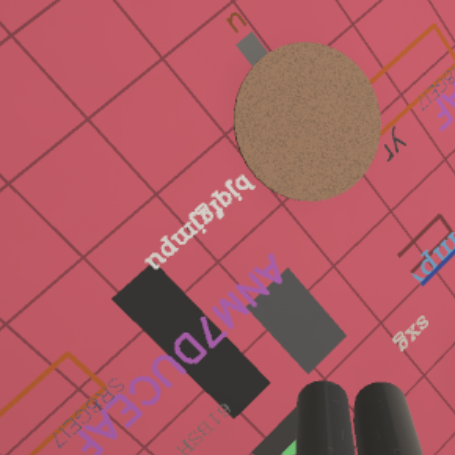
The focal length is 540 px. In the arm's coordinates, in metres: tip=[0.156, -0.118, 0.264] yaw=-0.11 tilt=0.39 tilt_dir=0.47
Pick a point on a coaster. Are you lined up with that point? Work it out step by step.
Coaster: pixel (306, 121)
Where the gripper would land: (185, 256)
Error right in the picture ~ 0.079 m
Error up in the picture ~ 0.088 m
Picture right, in the arm's axes = (cos(yaw), sin(yaw)) = (cos(-0.11), sin(-0.11)) = (0.994, -0.110)
Picture up, in the arm's axes = (-sin(yaw), cos(yaw)) = (0.110, 0.994)
Move = error right * picture right + error up * picture up = 0.079 * (0.994, -0.110) + 0.088 * (0.110, 0.994) = (0.088, 0.079) m
Goal = tip + move = (0.156, -0.118) + (0.088, 0.079) = (0.244, -0.039) m
Distance to move = sqrt(0.088**2 + 0.079**2) = 0.118 m
Lined up (within 0.02 m)? 0.118 >= 0.02, so no
